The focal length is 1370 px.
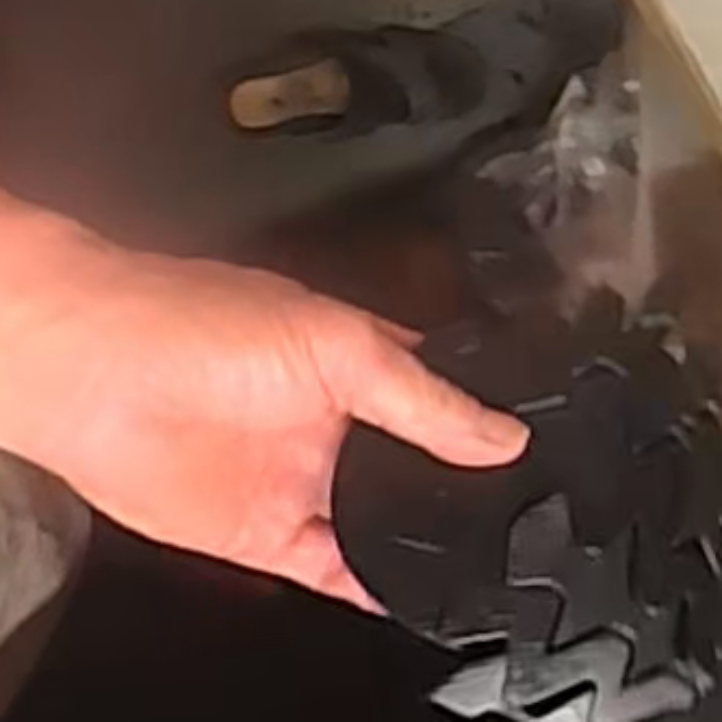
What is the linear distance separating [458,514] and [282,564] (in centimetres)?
5.9

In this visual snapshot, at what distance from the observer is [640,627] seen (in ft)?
1.249

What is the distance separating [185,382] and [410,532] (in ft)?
0.262

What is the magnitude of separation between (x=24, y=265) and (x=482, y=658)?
0.159 metres

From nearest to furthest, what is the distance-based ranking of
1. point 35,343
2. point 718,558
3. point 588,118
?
point 35,343 < point 718,558 < point 588,118

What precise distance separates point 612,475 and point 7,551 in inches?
12.83

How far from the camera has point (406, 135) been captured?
1.303 m

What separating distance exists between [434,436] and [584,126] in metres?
0.767

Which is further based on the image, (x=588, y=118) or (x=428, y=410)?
(x=588, y=118)

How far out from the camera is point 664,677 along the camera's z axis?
38.1cm

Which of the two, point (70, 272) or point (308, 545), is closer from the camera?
point (70, 272)

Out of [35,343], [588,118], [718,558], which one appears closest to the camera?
[35,343]

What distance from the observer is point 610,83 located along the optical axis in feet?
3.608

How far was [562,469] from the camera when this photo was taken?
38.4 cm

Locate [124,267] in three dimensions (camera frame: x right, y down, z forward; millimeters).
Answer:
(-62, -25, 359)

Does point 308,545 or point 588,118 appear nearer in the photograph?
point 308,545

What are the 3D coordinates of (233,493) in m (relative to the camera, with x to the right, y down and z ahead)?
(-0.036, 0.037, 0.393)

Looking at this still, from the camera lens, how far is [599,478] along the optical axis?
0.384 metres

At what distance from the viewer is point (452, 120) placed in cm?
132.2

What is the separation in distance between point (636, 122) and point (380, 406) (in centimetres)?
76.3

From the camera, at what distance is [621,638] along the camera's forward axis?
380mm

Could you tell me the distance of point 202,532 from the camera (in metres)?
0.391

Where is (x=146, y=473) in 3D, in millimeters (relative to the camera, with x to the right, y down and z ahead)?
(-57, 30, 368)
